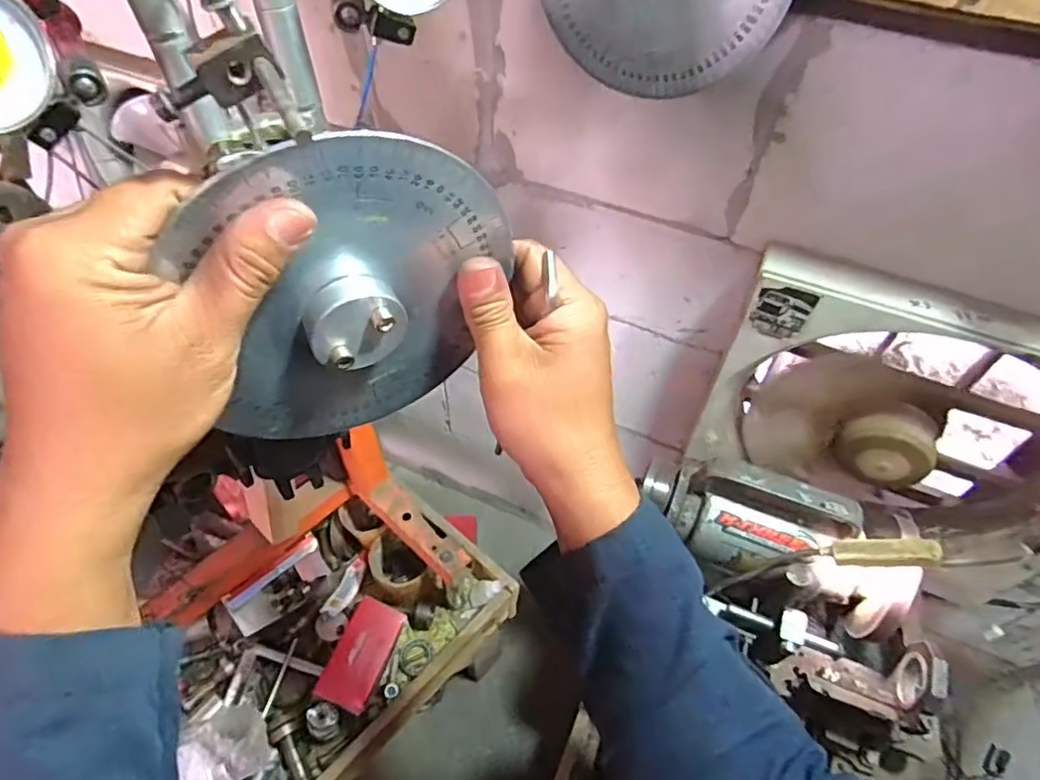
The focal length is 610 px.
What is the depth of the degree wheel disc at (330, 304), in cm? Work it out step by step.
Opposite edges: (152, 265), (513, 265)
Real size ≈ 16.2 cm
Apparent size = 513 - 152 = 361 px
Depth = focal length × real size / apparent size = 610 × 16.2 / 361 = 27.4 cm
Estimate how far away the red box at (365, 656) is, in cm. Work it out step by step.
Opposite edges: (386, 604), (336, 705)
Real size ≈ 14.0 cm
Apparent size = √((386 - 336)² + (705 - 604)²) = 113 px
Depth = focal length × real size / apparent size = 610 × 14.0 / 113 = 75.6 cm
